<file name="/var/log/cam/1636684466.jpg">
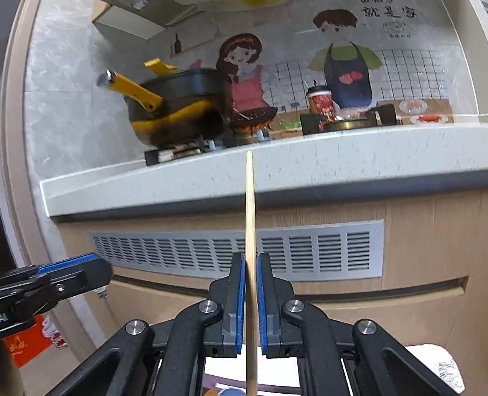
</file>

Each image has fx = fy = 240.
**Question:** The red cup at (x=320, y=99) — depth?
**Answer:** Around 26.3 inches

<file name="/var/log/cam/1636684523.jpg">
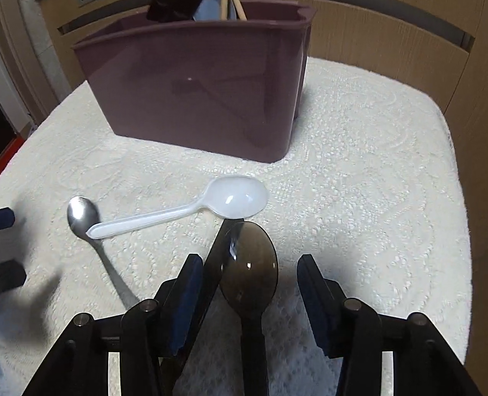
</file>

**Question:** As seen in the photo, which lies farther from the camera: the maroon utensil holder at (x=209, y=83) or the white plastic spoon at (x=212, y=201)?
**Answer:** The white plastic spoon

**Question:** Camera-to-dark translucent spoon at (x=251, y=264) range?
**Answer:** Around 4.7 inches

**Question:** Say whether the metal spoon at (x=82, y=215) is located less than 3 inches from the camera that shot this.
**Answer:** No

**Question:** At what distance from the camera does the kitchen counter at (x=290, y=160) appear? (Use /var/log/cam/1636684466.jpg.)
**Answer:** Around 9.9 inches

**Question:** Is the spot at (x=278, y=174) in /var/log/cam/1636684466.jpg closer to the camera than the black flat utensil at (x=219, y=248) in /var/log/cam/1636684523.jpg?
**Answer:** No

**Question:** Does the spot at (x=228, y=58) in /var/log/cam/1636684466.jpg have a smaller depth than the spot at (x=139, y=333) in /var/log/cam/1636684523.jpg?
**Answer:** No

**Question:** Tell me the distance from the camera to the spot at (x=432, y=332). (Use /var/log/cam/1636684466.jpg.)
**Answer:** Around 9.5 inches

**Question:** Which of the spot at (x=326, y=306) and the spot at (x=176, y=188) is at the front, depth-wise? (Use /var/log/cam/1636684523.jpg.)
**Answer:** The spot at (x=326, y=306)

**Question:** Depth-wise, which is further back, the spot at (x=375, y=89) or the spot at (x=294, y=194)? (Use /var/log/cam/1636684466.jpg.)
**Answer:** The spot at (x=375, y=89)

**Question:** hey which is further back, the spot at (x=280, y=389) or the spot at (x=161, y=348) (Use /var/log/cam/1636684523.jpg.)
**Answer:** The spot at (x=280, y=389)

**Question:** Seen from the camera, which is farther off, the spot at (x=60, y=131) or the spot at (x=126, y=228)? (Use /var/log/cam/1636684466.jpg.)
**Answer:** The spot at (x=60, y=131)

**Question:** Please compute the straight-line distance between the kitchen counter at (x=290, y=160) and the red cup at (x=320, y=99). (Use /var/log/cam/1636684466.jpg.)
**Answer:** Around 20.9 inches

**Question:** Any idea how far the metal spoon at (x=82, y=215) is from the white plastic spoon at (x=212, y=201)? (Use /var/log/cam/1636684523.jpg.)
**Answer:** Around 4.0 inches

